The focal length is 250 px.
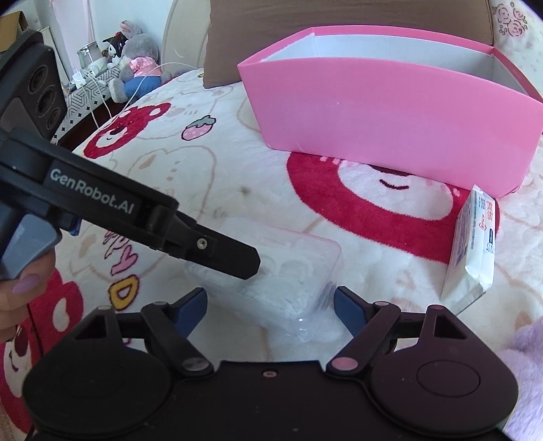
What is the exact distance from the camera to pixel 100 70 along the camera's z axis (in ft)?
2.985

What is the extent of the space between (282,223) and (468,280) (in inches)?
5.81

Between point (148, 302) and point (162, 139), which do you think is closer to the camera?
point (148, 302)

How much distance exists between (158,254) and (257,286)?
130 millimetres

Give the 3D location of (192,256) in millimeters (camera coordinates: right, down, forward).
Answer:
(-34, 10, 110)

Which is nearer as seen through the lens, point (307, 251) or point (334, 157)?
point (307, 251)

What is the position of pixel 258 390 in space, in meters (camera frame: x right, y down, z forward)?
(-0.002, 0.035, 0.049)

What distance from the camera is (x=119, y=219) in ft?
0.243

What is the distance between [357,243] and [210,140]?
264 mm

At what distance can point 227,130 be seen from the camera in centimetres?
35.0

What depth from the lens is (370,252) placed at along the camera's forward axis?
0.561ft

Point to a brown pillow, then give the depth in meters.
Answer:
[230,30], 0.410 meters

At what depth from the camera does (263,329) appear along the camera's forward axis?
151 mm

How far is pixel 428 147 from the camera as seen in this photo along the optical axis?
17.6cm

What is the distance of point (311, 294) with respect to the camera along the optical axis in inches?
4.50

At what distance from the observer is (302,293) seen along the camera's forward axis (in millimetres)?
115

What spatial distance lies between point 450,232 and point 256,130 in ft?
0.879

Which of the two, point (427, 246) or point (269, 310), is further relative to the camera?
point (427, 246)
